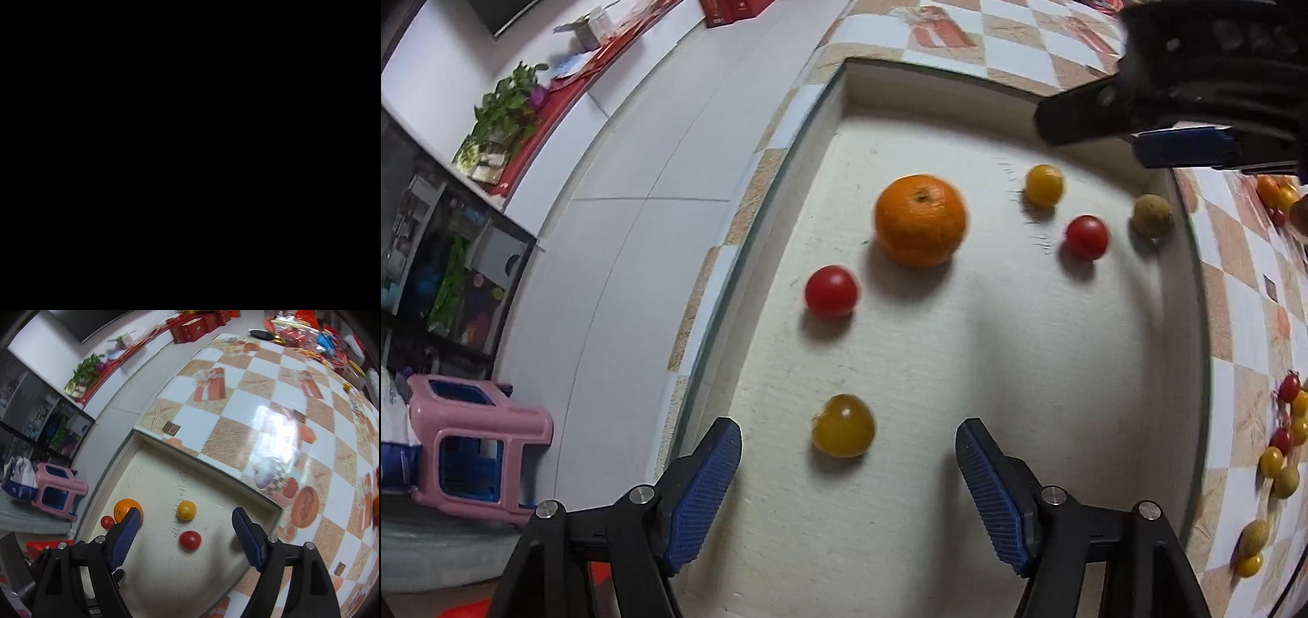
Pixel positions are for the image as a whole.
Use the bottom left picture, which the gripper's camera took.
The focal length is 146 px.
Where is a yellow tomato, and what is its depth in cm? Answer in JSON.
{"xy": [187, 510], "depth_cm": 14.9}
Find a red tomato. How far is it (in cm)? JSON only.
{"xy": [190, 540], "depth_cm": 13.8}
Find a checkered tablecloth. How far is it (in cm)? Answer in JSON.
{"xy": [260, 409], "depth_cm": 18.3}
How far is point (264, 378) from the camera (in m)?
0.20
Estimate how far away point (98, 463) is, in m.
1.04
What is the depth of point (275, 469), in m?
0.15
